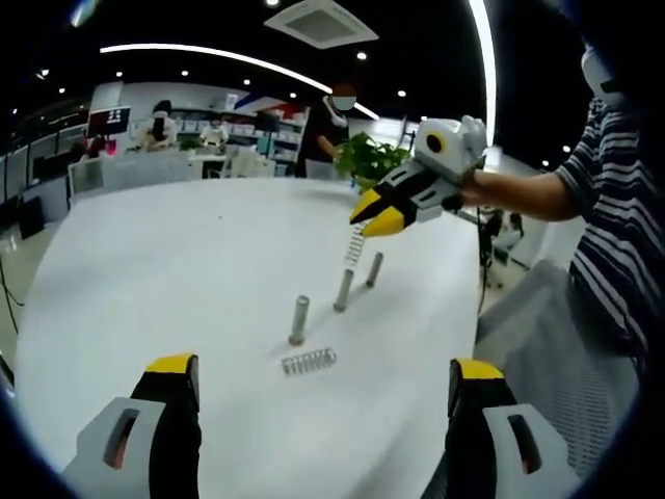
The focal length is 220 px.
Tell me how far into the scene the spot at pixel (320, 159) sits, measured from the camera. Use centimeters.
around 148 cm
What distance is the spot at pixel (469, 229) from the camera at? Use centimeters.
around 121 cm
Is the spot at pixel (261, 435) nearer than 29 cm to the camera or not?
yep
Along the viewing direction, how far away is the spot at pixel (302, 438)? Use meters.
around 0.13 m
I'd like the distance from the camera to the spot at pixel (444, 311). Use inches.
around 13 in
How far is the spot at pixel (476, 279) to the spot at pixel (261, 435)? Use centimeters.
around 57 cm
